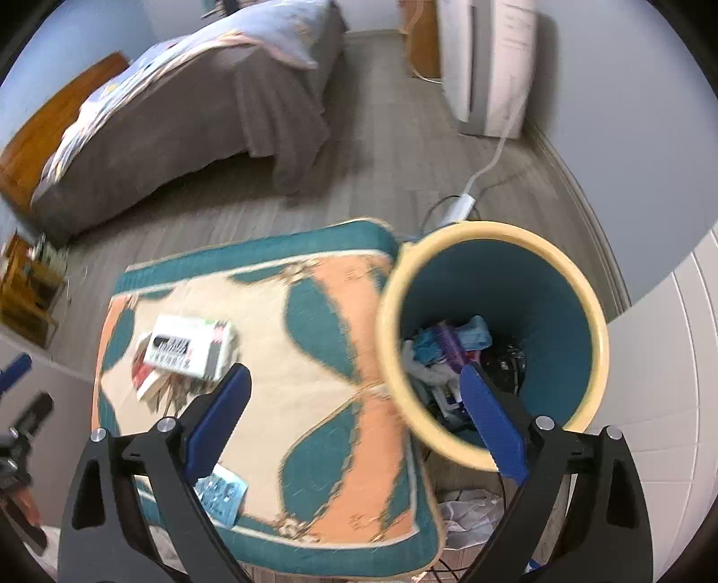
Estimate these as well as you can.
Of the spot at pixel (153, 148) and the spot at pixel (576, 272), the one in front from the camera's view is the spot at pixel (576, 272).
A string stretched from the spot at pixel (251, 71) to the spot at pixel (153, 148) would measure 452 mm.
The spot at pixel (391, 239) and the spot at pixel (129, 393) are 456 mm apart.
